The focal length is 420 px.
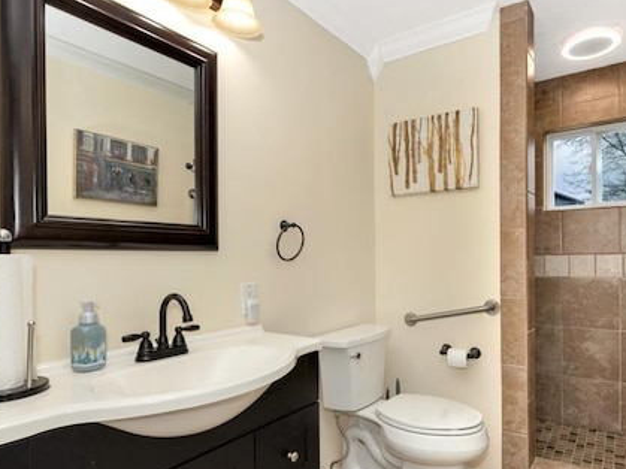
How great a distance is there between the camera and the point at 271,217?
70.9 inches

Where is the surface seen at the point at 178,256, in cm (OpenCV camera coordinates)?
(-45, 8, 147)

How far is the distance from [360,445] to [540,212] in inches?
73.8

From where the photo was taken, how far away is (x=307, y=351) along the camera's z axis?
1324mm

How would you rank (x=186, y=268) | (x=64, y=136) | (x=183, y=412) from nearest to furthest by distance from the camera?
(x=183, y=412) → (x=64, y=136) → (x=186, y=268)

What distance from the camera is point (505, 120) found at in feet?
6.46

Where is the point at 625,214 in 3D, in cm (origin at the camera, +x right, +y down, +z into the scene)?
(189, -12, 232)

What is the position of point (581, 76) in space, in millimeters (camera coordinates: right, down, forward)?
(1714, -997, 2543)

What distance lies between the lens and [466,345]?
79.9 inches

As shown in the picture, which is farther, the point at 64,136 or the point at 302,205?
the point at 302,205

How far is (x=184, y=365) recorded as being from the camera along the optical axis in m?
1.28

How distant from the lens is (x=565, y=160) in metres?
2.64

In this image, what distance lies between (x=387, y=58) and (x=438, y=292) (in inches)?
53.5

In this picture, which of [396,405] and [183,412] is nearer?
[183,412]

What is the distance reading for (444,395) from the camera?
209 centimetres

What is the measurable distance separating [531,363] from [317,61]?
71.1 inches

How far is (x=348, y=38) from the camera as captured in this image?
228 cm

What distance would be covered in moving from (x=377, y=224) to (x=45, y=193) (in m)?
1.64

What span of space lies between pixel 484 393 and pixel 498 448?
0.27 m

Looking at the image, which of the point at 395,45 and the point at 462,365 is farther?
the point at 395,45

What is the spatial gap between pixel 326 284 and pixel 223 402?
113 cm

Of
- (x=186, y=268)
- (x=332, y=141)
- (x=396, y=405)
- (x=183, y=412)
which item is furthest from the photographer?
(x=332, y=141)

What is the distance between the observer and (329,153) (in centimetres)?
214
